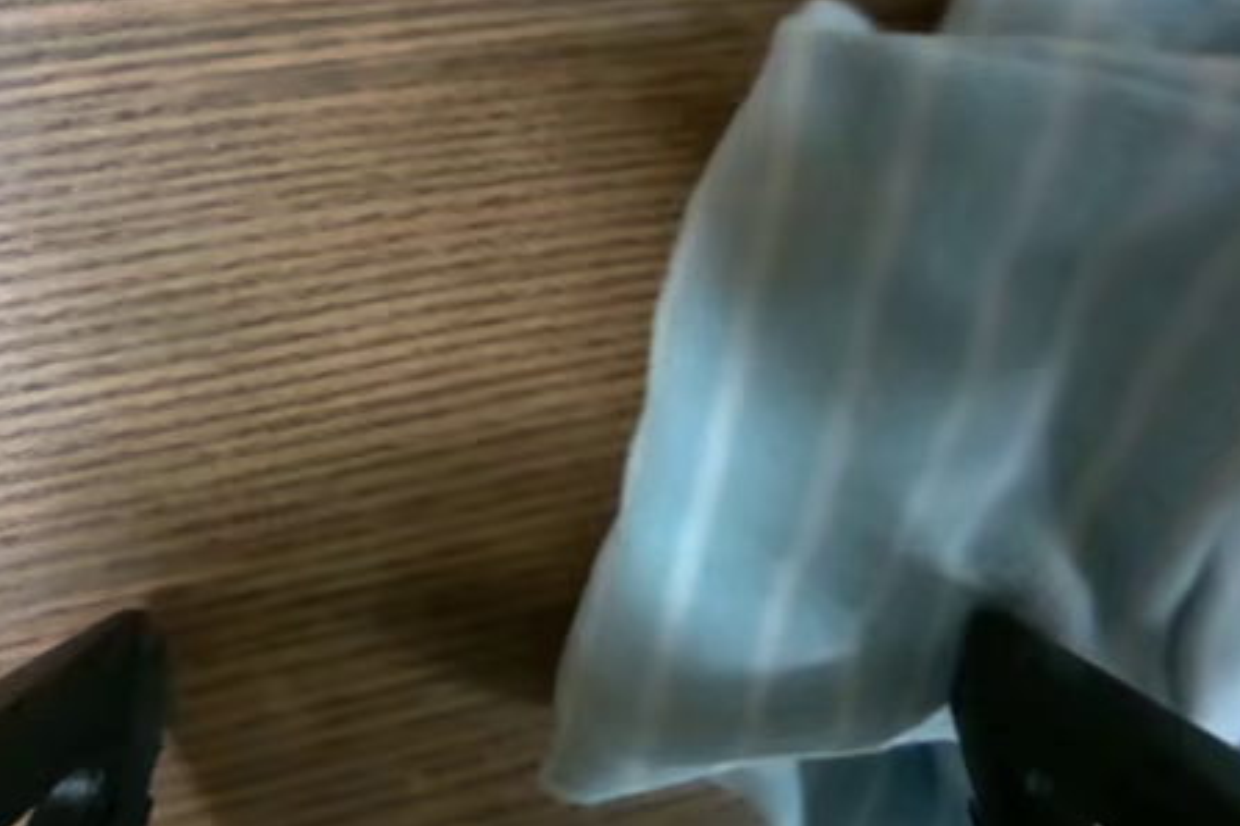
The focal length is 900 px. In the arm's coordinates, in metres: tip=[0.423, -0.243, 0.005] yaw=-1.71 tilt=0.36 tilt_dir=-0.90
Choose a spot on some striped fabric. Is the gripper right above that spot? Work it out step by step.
Striped fabric: pixel (1049, 389)
Spot straight below the gripper: (530, 592)
Gap right in the image ~ 0.056 m
Gap up in the image ~ 0.027 m
Image right, in the arm's axes = (cos(yaw), sin(yaw)) = (cos(-1.71), sin(-1.71)) = (-0.139, -0.990)
Image up, in the arm's axes = (-sin(yaw), cos(yaw)) = (0.990, -0.139)
Move = gap right * image right + gap up * image up = 0.056 * (-0.139, -0.990) + 0.027 * (0.990, -0.139) = (0.019, -0.059) m
Goal = tip + move = (0.423, -0.243) + (0.019, -0.059) = (0.442, -0.302) m
Distance to move = sqrt(0.019**2 + (-0.059)**2) = 0.062 m
Lined up (within 0.02 m)? 0.062 >= 0.02, so no
